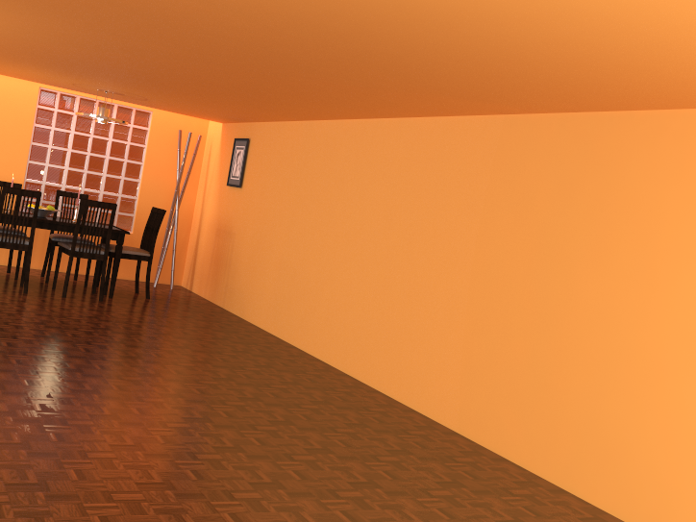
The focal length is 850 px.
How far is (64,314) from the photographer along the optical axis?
607 cm

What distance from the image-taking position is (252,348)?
601 centimetres

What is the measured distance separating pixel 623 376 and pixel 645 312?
0.29m

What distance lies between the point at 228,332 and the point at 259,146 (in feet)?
6.14

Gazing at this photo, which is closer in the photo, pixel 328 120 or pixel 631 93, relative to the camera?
pixel 631 93

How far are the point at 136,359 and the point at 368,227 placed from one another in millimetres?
1708

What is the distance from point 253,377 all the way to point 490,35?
286 cm

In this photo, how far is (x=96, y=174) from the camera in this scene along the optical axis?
844cm

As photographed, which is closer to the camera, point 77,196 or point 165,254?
point 77,196

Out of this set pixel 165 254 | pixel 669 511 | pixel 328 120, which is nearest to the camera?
pixel 669 511

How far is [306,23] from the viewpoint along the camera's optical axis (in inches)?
124

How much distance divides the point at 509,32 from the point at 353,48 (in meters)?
0.91

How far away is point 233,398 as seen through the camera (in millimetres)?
4456

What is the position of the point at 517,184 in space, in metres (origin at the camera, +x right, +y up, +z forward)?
(0.87, 0.40, 4.35)

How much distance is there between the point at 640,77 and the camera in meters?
3.03

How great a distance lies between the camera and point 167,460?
3.29 m

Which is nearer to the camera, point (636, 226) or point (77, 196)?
point (636, 226)

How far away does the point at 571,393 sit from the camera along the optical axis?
151 inches

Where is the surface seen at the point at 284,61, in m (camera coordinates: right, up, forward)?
(-0.31, 0.96, 4.08)

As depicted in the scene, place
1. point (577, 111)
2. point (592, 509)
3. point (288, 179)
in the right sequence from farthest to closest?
1. point (288, 179)
2. point (577, 111)
3. point (592, 509)

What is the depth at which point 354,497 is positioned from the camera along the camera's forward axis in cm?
322

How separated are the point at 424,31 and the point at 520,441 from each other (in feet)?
6.92

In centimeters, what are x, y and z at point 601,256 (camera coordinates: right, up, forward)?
(113, 2, 377)
